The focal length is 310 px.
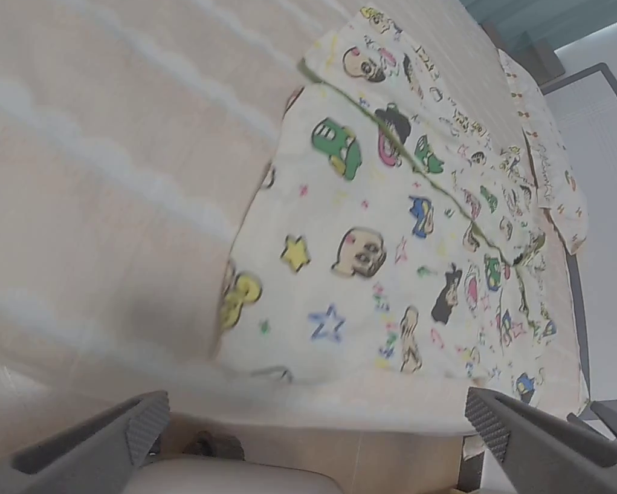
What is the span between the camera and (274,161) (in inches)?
7.19

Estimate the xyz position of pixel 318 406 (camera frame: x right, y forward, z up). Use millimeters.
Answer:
(6, 188, -102)

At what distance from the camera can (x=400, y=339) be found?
0.226 meters

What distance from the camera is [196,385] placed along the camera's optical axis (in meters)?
0.146

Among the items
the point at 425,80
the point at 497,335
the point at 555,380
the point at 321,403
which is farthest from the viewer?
the point at 555,380

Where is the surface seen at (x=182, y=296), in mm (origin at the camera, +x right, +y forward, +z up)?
(-59, 142, -23)

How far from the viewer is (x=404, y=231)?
0.807 ft

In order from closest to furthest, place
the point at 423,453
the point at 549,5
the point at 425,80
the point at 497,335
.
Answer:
the point at 497,335 → the point at 425,80 → the point at 423,453 → the point at 549,5

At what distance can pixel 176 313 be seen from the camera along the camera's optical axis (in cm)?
13.9

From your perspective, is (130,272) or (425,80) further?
(425,80)

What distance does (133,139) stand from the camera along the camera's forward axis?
0.139 m

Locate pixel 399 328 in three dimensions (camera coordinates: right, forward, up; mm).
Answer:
(68, 228, -62)

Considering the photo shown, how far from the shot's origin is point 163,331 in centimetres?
13.5

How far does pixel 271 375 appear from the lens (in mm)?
166

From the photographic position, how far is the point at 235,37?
19.9 centimetres

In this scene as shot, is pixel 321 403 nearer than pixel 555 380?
Yes

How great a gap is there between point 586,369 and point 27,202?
1232 millimetres

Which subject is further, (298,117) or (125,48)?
(298,117)

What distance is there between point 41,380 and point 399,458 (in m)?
0.932

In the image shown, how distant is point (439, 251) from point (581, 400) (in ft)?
2.971

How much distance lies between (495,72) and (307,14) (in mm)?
952

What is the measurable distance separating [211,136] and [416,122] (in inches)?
9.15

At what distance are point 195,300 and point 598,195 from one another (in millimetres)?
1382
